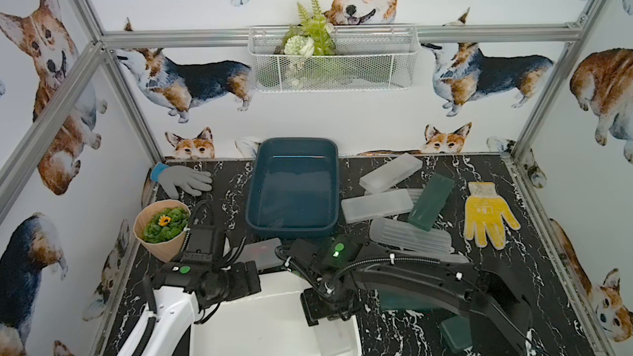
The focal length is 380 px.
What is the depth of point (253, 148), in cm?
125.9
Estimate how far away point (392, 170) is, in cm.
116.7
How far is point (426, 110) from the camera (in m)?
1.162
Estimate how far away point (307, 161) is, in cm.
121.3
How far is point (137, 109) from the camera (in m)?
1.096
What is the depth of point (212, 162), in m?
1.241
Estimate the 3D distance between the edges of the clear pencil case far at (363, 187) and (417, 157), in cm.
22.2
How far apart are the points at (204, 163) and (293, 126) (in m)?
0.315
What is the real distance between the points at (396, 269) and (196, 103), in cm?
83.6
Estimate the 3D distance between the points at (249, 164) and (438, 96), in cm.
62.0
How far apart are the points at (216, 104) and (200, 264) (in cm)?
63.4
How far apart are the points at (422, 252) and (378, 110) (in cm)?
44.6
